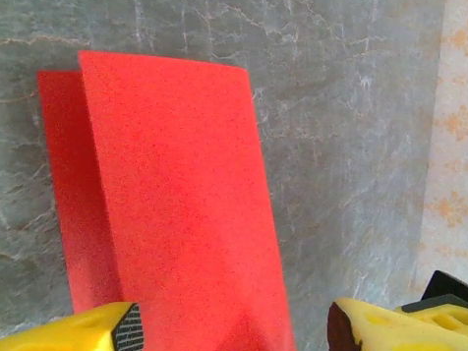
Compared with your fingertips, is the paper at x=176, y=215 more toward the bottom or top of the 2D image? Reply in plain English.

The paper at x=176, y=215 is nearer the top of the 2D image than the fingertips.

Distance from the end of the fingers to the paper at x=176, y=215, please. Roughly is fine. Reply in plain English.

The distance separating the paper at x=176, y=215 from the fingertips is 5cm.

